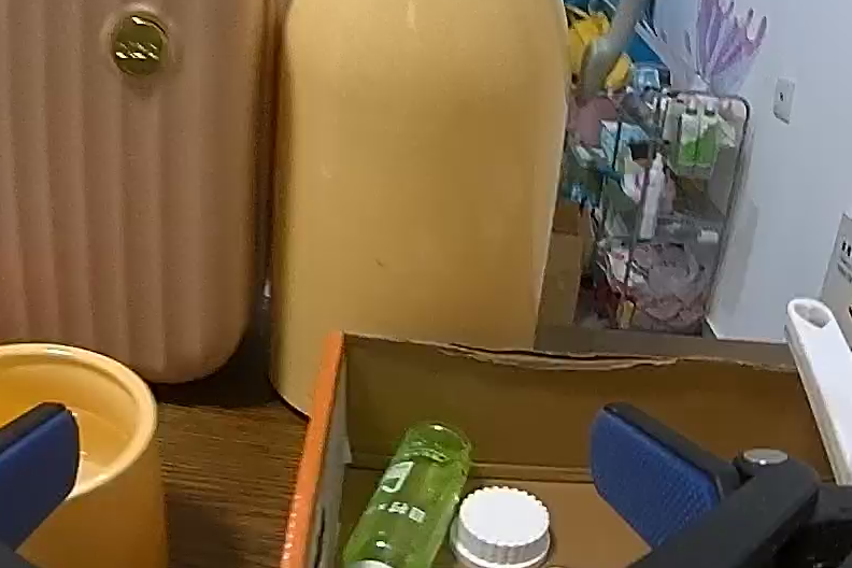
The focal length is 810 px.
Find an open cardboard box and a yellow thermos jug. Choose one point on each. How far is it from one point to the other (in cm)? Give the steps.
Open cardboard box: at (556, 377), depth ≈ 32.9 cm
Yellow thermos jug: at (414, 96), depth ≈ 33.0 cm
Offset across the image ≈ 13.3 cm
Depth offset = 33.0 − 32.9 = 0.1 cm
Total distance = √(offset across the image² + depth offset²) = √(13.3² + 0.1²) = 13.3 cm
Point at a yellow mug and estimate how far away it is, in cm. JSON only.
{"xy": [124, 516], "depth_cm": 23.3}
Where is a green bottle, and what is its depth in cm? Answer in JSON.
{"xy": [409, 494], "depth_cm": 29.0}
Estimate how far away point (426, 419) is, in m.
0.339
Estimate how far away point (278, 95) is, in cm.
36.4
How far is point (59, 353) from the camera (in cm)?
28.5
